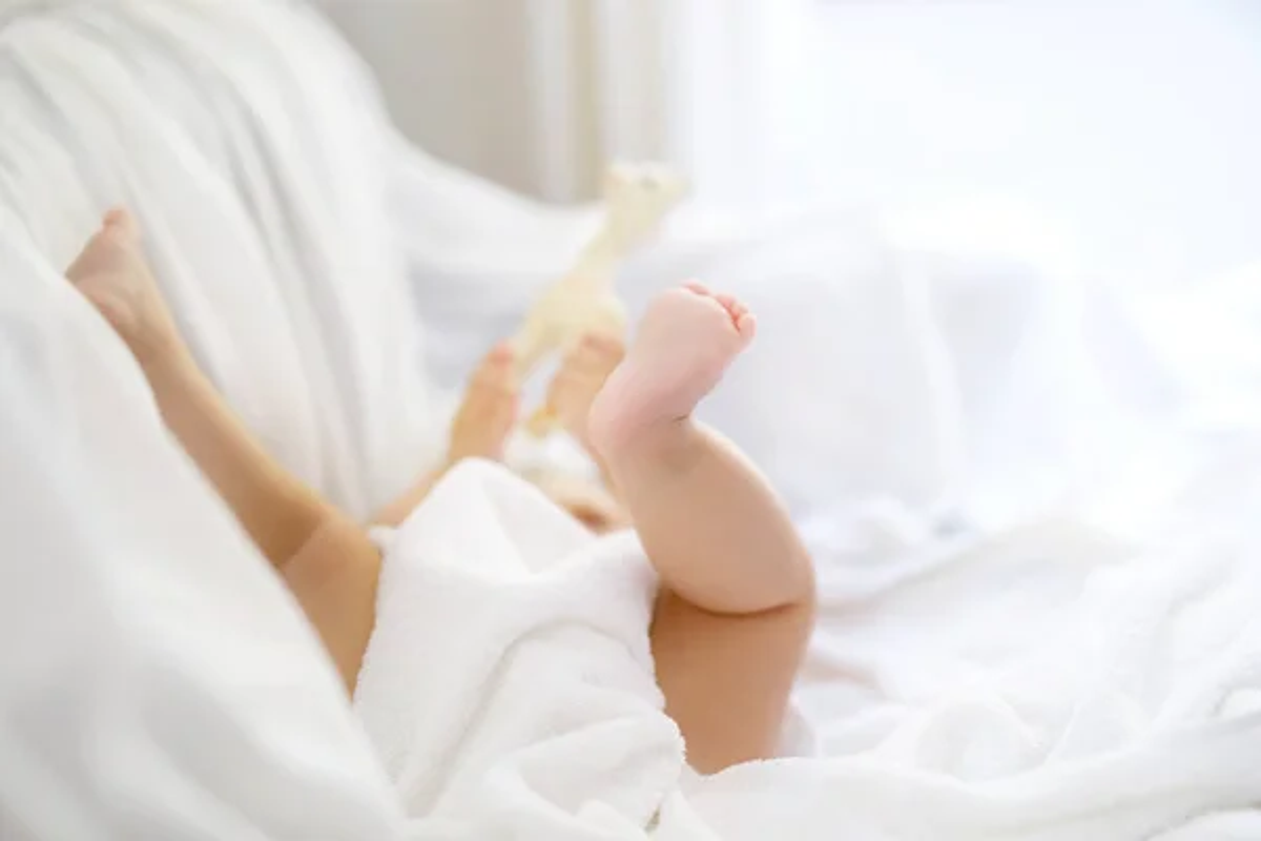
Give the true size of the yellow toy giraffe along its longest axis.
Around 0.6 feet long.
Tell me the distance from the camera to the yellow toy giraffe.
The camera is 4.3 feet from the yellow toy giraffe.
